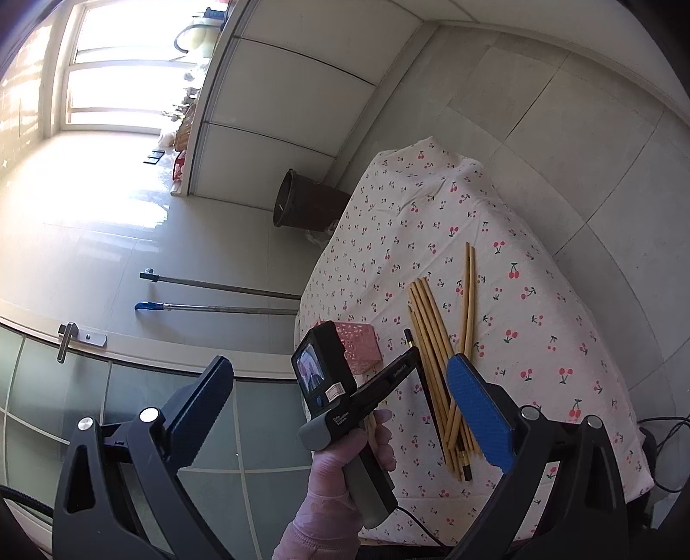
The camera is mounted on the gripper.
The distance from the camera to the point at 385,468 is 0.20 m.
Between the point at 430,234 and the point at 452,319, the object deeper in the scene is the point at 430,234.
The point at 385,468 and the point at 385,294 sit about 0.27 m from each other.
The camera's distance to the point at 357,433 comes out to 0.21 m.
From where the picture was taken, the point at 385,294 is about 0.43 m away.
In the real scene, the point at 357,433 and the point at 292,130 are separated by 1.16 m, point to point.
